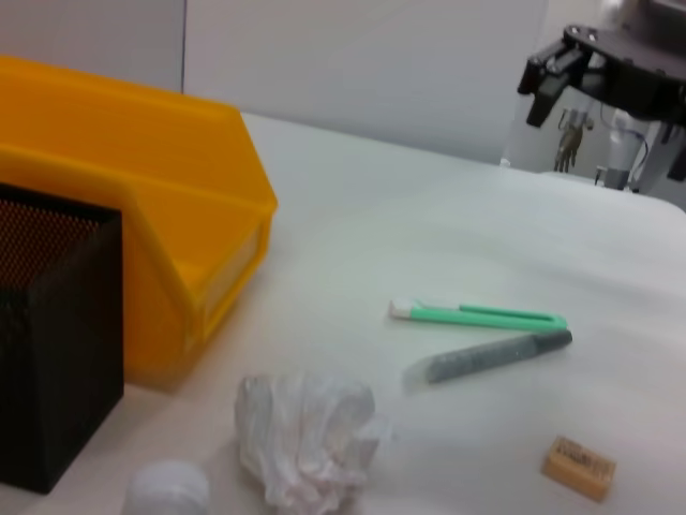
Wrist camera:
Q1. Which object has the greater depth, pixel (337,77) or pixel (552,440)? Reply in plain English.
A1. Of pixel (337,77) and pixel (552,440), the one with the larger depth is pixel (337,77).

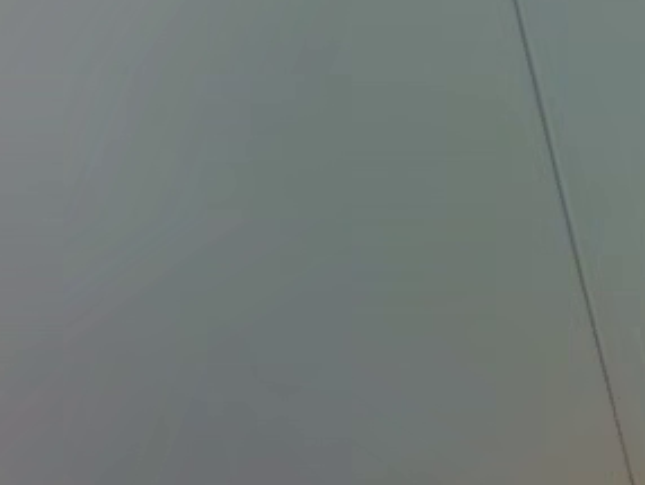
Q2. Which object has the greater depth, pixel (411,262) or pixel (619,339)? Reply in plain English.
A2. Of pixel (411,262) and pixel (619,339), the one with the larger depth is pixel (619,339).

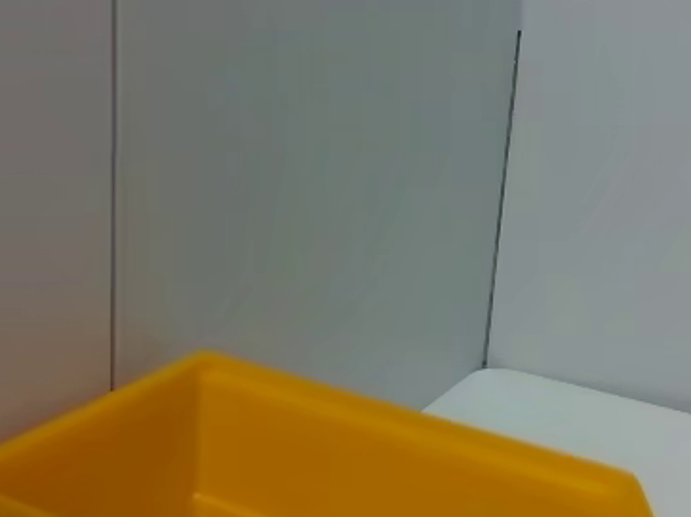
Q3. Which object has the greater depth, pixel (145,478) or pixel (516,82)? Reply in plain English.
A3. Of pixel (145,478) and pixel (516,82), the one with the larger depth is pixel (516,82).

